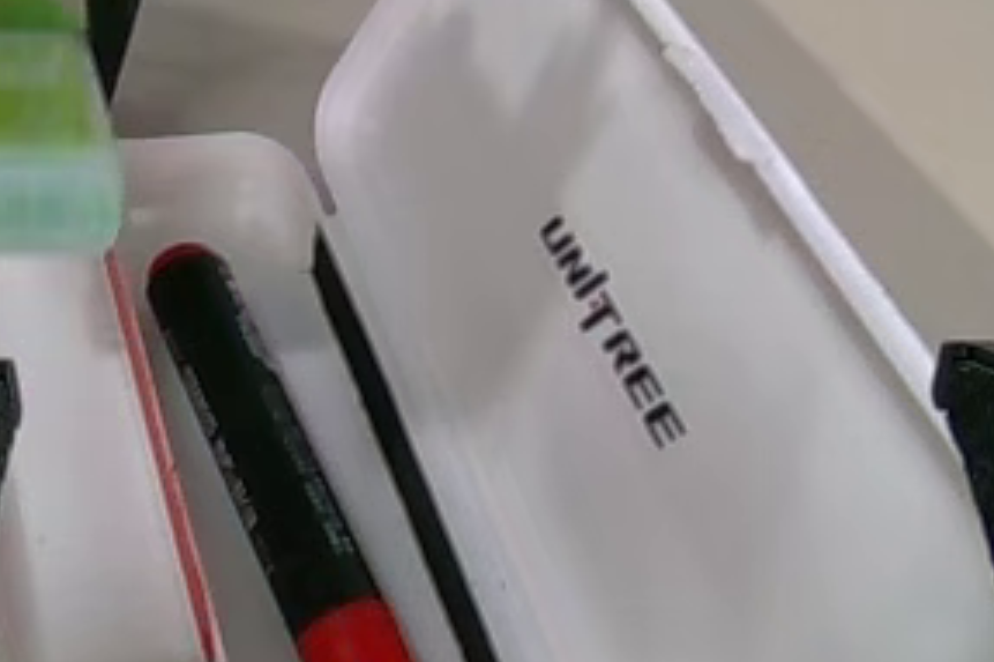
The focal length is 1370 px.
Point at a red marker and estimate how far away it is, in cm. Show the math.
Position in the image: (344, 632)
Endpoints: (254, 546), (339, 508)
Apparent size = sqrt((339 - 254)^2 + (546 - 508)^2) = 93 px
Physical size: about 1.7 cm
Depth = focal length * physical size / apparent size = 1370 * 1.7 / 93 = 25.0 cm
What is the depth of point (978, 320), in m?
0.346
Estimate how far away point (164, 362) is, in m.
0.292
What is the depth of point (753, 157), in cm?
21.2
